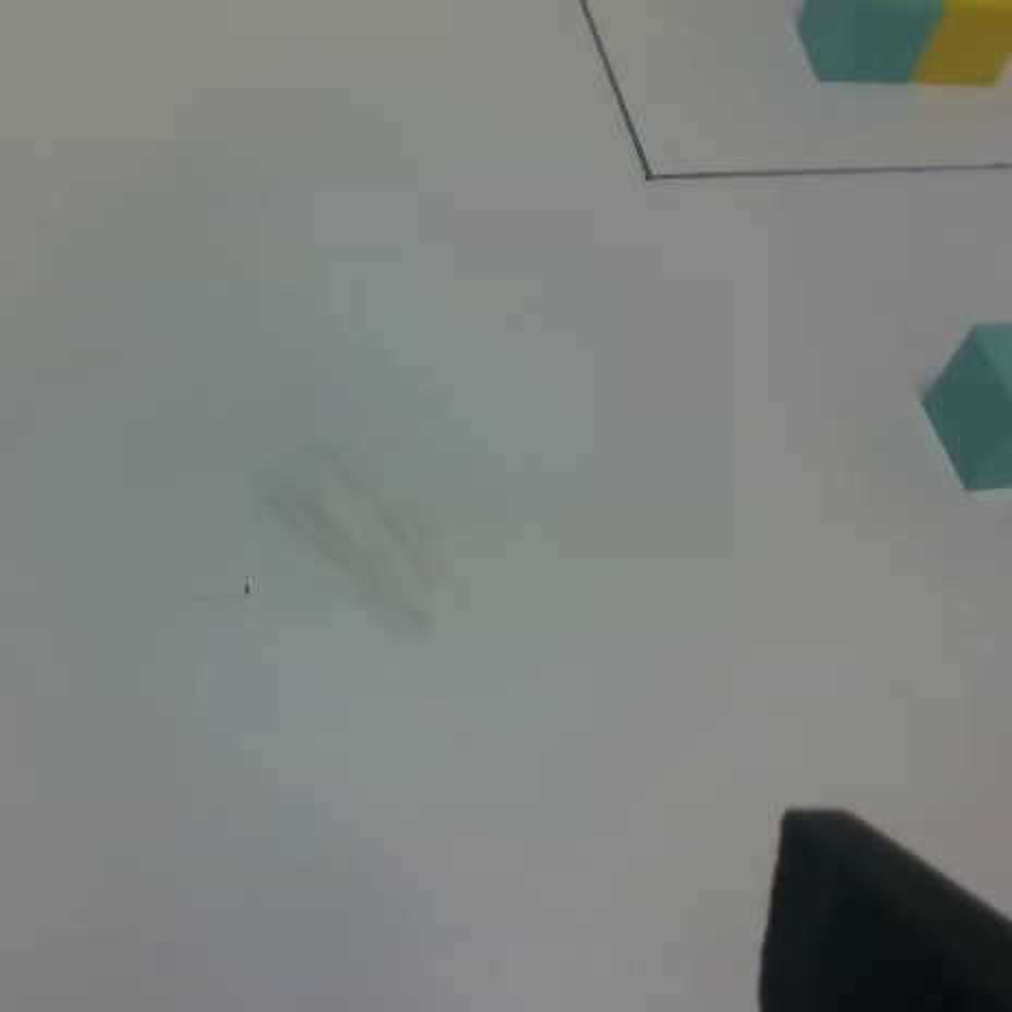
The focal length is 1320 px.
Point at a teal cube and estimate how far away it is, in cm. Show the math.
Pixel: (982, 406)
Edge pixels: (967, 334), (967, 489)
Size in pixels = 489 - 334 = 155 px
Physical size: about 5.1 cm
Depth = focal length * physical size / size in pixels = 1320 * 5.1 / 155 = 43.4 cm
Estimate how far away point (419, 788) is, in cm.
37.1
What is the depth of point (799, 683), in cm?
39.6
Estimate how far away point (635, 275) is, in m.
0.489
